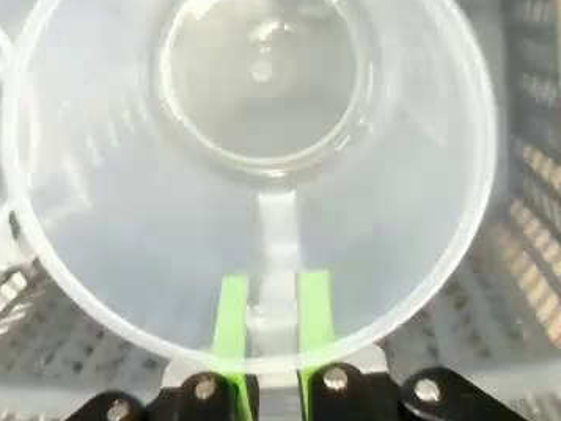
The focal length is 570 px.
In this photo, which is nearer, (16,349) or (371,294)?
(371,294)

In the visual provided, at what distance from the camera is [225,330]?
0.411 ft

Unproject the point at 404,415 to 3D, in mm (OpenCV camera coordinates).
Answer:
(23, 38, 99)

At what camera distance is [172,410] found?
0.105 m

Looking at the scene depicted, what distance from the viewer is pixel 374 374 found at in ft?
0.363

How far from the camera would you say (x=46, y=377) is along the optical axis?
0.215 metres

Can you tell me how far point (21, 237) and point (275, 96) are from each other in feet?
0.391

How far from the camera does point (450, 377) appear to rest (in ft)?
0.347

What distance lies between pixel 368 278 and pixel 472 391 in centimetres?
4.0

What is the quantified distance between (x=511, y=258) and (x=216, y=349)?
177 mm

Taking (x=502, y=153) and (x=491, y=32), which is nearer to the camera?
(x=491, y=32)

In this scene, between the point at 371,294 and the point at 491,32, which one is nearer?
the point at 371,294

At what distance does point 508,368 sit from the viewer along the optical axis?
18.5cm

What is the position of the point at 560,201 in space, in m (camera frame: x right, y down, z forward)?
(0.115, -0.001, 0.216)

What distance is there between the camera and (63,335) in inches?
9.62

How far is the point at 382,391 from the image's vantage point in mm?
106

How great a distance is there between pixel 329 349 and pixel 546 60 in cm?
16.2
